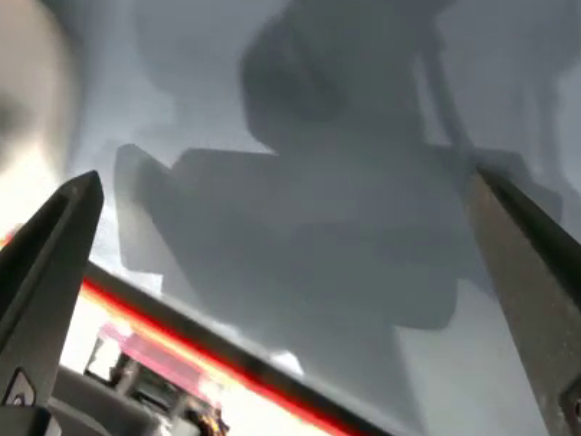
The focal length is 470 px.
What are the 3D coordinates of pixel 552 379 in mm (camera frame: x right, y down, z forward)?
(48, 30, 93)

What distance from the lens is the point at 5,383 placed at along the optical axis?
7.1cm

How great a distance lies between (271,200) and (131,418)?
0.315 metres

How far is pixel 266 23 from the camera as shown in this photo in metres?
0.135

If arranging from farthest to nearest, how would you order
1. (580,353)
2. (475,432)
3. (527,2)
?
(475,432), (527,2), (580,353)

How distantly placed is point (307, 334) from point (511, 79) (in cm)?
9.9

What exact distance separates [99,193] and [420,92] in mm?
94

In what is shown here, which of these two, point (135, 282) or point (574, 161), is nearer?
point (574, 161)

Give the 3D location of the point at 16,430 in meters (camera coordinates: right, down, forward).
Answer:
(-0.036, 0.028, 0.058)

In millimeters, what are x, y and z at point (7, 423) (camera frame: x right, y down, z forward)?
(-37, 27, 59)

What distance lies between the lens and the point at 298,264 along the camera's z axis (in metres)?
0.155

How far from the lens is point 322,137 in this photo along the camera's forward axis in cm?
14.2

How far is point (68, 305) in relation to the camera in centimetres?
10.1

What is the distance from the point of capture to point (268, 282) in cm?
15.8

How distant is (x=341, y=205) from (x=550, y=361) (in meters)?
0.070

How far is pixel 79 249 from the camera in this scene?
10.9 cm

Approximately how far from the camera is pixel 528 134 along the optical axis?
136mm

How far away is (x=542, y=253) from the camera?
3.84 inches

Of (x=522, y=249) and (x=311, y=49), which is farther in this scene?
(x=311, y=49)

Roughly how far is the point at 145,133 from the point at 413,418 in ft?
0.430

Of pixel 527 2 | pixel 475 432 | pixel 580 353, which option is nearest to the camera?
pixel 580 353

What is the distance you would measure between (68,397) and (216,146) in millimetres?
329
